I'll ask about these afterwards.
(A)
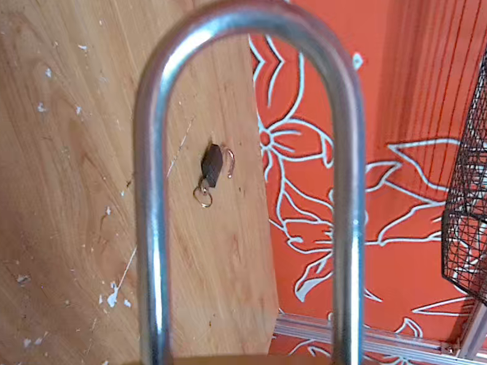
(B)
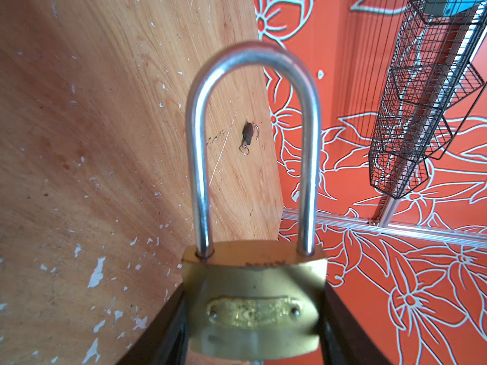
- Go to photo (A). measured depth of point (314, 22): 82 millimetres
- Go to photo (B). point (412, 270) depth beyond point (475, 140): 228 millimetres
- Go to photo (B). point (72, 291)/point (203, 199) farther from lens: point (72, 291)
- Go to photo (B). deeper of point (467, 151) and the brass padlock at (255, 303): point (467, 151)
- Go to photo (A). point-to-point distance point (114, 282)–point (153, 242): 219 millimetres
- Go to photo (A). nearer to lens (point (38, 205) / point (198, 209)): point (38, 205)
